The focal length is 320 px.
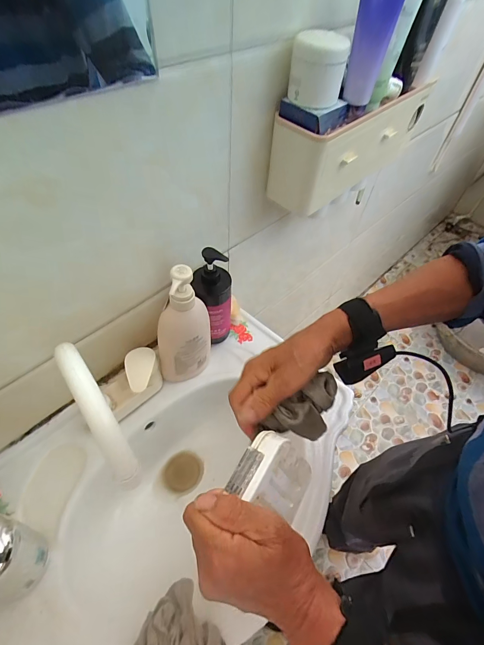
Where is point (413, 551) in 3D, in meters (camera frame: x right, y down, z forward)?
(0.221, 0.295, 0.419)

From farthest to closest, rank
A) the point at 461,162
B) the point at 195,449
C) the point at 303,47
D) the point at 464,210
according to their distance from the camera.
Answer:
the point at 464,210, the point at 461,162, the point at 195,449, the point at 303,47

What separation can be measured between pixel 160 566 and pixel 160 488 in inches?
5.10

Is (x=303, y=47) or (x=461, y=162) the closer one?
(x=303, y=47)

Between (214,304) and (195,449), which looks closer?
(214,304)

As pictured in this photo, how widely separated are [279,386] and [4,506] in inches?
17.66

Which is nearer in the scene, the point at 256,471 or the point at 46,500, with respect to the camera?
the point at 256,471

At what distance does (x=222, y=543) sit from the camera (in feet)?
0.809

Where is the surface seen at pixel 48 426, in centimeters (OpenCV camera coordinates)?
(-31.2, 16.8, 52.5)

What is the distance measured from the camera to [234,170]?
536 mm

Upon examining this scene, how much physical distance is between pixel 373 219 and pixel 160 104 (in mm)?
1039

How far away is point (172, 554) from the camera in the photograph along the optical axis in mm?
495

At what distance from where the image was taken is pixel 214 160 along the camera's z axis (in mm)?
497

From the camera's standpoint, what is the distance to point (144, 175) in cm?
41.5

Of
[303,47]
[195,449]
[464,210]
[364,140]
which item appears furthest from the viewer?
[464,210]

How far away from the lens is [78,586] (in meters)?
0.418

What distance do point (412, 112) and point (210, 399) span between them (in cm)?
66.1

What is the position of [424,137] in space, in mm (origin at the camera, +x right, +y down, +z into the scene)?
(629, -638, 1122)

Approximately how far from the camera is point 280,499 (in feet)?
1.023

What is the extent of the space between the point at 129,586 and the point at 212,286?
433 millimetres

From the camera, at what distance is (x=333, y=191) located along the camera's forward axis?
570 mm

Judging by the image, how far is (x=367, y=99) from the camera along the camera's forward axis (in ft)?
1.576

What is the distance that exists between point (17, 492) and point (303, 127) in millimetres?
674
